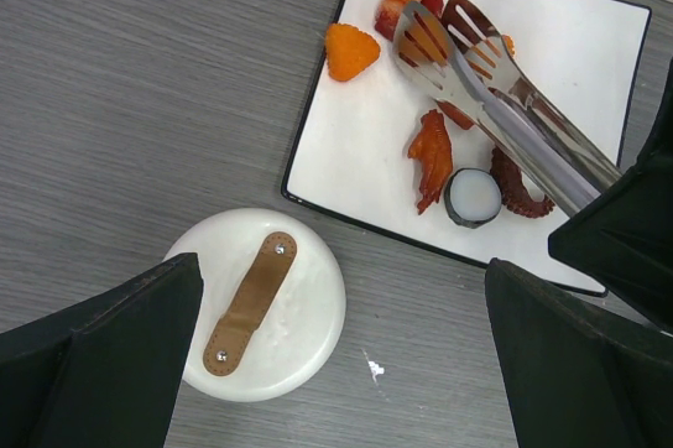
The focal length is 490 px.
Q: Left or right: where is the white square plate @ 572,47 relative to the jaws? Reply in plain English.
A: Measured against the claw, the white square plate @ 572,47 lies right.
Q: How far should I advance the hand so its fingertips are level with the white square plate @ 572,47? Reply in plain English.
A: For the fingertips to be even with the white square plate @ 572,47, the arm must advance 225 mm.
